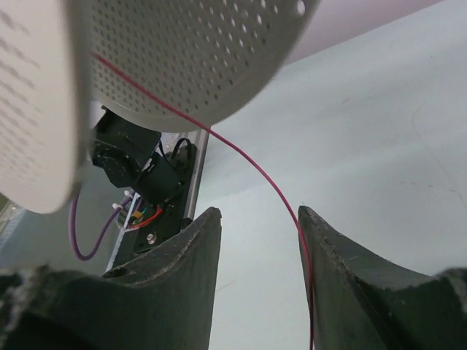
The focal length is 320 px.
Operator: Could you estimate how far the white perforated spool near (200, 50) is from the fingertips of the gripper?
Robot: 7.5 cm
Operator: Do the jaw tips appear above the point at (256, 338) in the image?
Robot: yes
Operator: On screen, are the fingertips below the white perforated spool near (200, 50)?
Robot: yes
